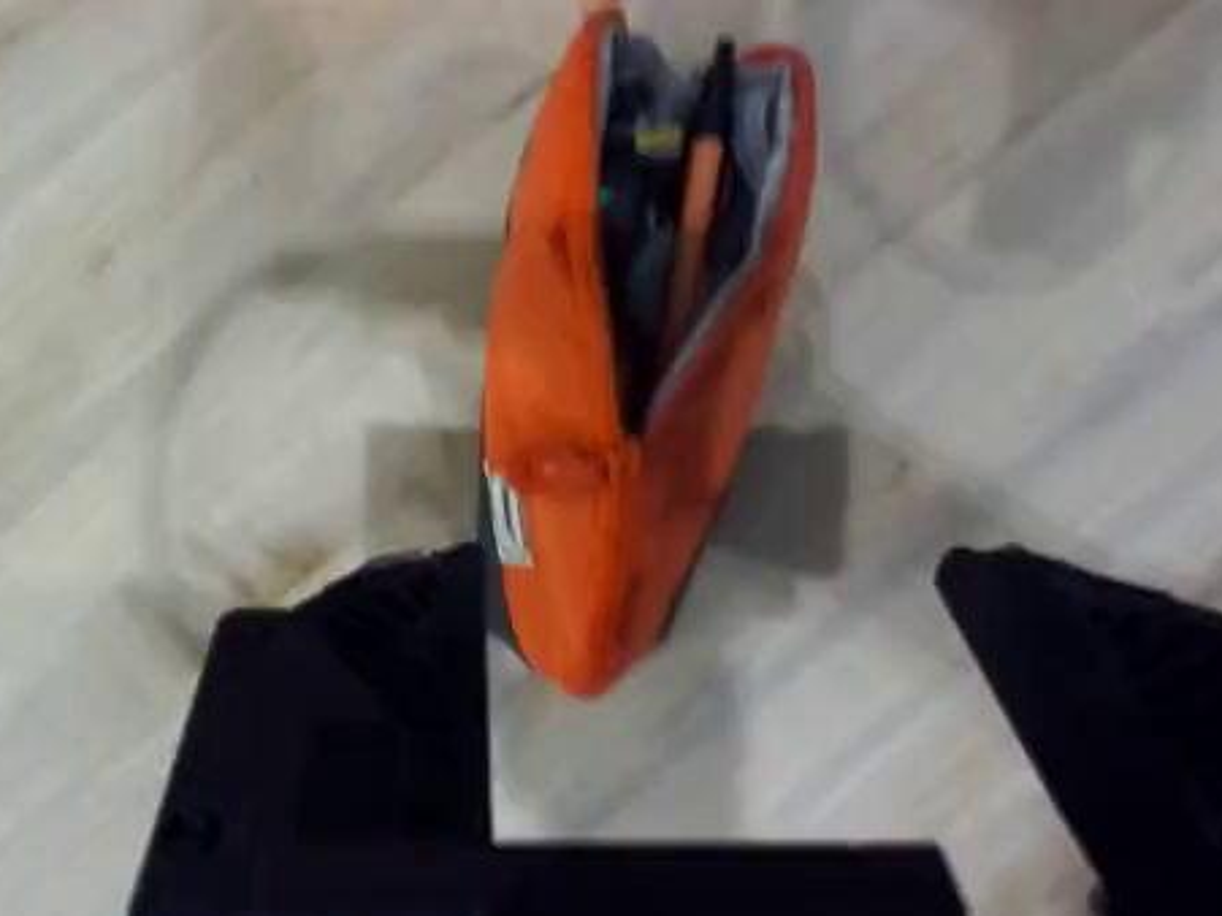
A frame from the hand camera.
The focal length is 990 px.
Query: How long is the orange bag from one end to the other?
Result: 22.5cm
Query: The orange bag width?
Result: 9.3cm
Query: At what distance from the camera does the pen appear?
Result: 33.6cm
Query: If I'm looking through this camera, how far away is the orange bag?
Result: 29.8cm
